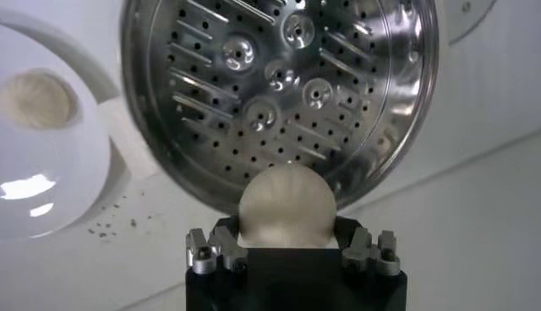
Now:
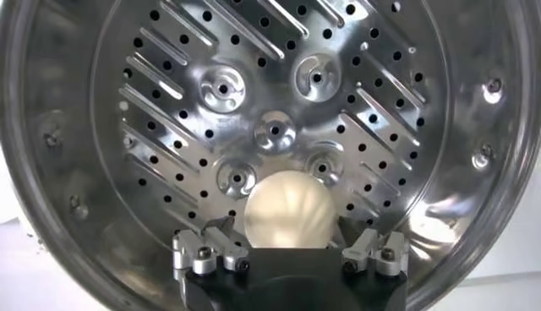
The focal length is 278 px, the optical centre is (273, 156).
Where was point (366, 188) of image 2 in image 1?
[349, 101]
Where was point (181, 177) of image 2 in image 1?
[222, 126]
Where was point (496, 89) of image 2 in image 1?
[409, 7]
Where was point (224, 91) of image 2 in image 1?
[239, 55]
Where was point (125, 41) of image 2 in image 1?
[166, 37]
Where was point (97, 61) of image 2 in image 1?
[149, 54]
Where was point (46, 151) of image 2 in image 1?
[145, 114]
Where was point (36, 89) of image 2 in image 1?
[134, 72]
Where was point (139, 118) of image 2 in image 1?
[185, 89]
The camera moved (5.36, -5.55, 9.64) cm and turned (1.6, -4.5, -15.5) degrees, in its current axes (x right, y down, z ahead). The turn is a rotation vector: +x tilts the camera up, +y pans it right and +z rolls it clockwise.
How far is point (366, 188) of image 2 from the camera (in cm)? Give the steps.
Match in image 1: (349, 101)
Lens distortion: small
With the camera's turn undone = (349, 101) rotated by (-1.6, 4.5, 15.5) degrees = (384, 133)
Disparity in y = 133 - 188 = -55 px
Pixels from centre = 133 - 156 = -23 px
Depth = (focal length * move down - pixels from centre * move ahead) / disparity = (278 * (-5.55) - (-23) * 9.64) / (-55) = (-1542.9 - (-221.72)) / (-55) = -1321.18 / (-55) = 24.0 cm
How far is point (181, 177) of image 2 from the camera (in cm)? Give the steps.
Match in image 1: (222, 126)
Lens distortion: small
With the camera's turn undone = (222, 126) rotated by (-1.6, 4.5, 15.5) degrees = (253, 125)
Disparity in x = 253 - 181 = 72 px
Pixels from centre = 253 - 273 = -20 px
Depth = (focal length * move right - pixels from centre * move ahead) / disparity = (278 * 5.36 - (-20) * 9.64) / 72 = (1490.08 - (-192.8)) / 72 = 1682.88 / 72 = 23.4 cm
